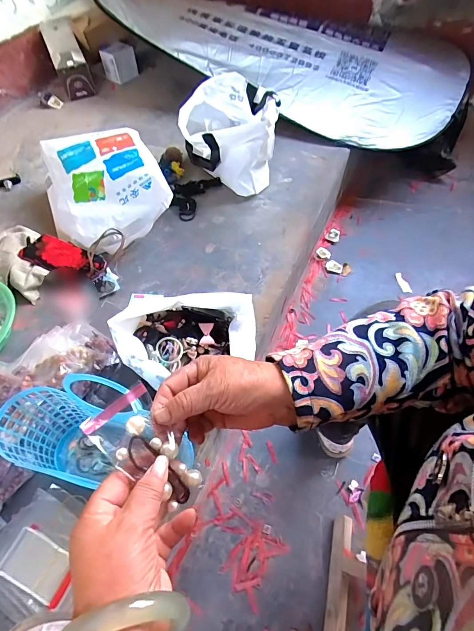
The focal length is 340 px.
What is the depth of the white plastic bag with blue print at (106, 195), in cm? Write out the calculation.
Opposite edges: (46, 192), (172, 192)
Real size: about 33.2 cm
Apparent size = 172 - 46 = 126 px
Distance from the camera = focal length * real size / apparent size = 340 * 33.2 / 126 = 89.6 cm
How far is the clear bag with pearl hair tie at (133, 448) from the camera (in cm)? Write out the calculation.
Opposite edges: (113, 401), (185, 505)
Real size: about 10.5 cm
Apparent size = sqrt((185 - 113)^2 + (505 - 401)^2) = 126 px
Distance from the camera = focal length * real size / apparent size = 340 * 10.5 / 126 = 28.3 cm
